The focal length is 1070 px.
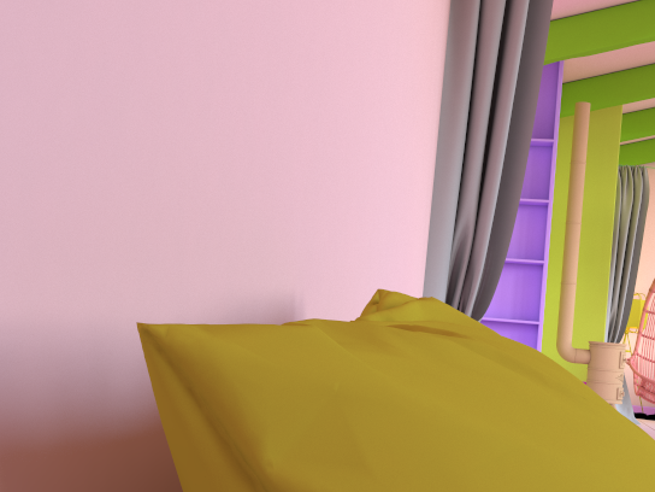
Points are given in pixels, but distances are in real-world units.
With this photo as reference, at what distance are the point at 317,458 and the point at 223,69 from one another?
628mm

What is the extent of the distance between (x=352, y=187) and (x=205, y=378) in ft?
4.85

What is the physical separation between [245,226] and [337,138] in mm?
617

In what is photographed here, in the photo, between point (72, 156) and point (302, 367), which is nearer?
point (302, 367)

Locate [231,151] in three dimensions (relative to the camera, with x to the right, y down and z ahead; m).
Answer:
(-0.11, -0.11, 1.21)

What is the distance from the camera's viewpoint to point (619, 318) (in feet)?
37.9

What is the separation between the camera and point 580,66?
915cm

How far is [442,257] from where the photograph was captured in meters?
3.79

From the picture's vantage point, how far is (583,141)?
29.8 ft

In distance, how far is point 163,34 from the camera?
0.97 meters

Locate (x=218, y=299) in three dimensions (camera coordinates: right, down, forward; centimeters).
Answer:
(-12, 6, 120)

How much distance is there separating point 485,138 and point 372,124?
169cm

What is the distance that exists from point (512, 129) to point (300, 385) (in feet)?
11.3

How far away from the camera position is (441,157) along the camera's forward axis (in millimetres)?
3862

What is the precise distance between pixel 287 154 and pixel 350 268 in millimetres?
664

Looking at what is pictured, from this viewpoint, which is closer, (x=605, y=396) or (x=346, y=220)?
(x=346, y=220)

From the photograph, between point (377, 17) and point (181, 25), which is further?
point (377, 17)

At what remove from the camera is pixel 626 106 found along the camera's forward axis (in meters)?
11.2

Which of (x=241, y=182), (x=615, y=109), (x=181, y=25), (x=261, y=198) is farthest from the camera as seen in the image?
(x=615, y=109)

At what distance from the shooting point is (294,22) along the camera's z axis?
4.87 ft

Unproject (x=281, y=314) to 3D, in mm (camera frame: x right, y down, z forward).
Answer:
(-67, 98, 1526)

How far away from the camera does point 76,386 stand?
32.3 inches

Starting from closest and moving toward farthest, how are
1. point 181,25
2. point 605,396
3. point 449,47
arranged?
1. point 181,25
2. point 449,47
3. point 605,396
